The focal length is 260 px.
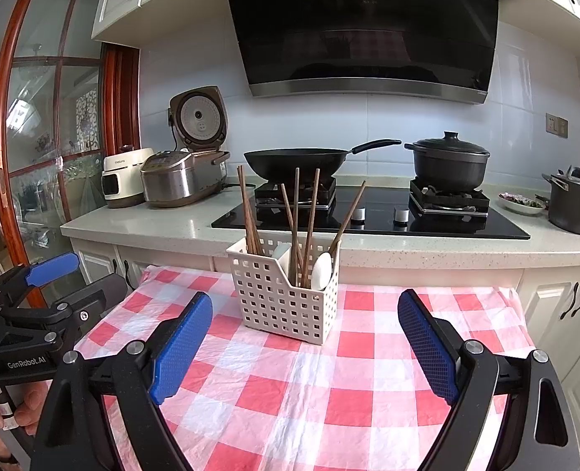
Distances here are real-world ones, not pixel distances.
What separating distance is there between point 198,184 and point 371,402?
81.4 cm

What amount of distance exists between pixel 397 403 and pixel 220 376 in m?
0.241

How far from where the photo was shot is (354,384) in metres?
0.294

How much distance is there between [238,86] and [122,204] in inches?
27.21

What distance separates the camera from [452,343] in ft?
0.242

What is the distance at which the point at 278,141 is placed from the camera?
101.9 cm

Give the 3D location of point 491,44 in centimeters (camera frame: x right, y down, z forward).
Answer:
(66.4, -63.9, 47.4)

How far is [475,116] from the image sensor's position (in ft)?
2.504

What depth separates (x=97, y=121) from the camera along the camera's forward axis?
989mm

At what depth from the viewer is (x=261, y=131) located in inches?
40.13

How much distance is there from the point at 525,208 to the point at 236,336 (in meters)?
0.889

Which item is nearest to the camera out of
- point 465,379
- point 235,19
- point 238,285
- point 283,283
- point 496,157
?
point 465,379

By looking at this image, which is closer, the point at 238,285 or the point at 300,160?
the point at 238,285

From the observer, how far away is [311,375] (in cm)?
31.7

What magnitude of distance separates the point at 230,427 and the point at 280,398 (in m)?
0.077

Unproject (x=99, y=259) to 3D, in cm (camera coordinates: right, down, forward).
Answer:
(-70.2, 9.5, 75.3)

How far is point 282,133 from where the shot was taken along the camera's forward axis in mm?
1002

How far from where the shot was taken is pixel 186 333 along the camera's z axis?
94 mm

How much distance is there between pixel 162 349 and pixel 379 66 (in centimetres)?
93.3

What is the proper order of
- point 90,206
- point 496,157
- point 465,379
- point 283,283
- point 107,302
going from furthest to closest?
point 90,206
point 496,157
point 283,283
point 107,302
point 465,379

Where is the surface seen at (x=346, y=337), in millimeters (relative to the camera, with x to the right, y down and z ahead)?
(88, 164, 382)

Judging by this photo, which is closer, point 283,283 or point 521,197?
point 283,283
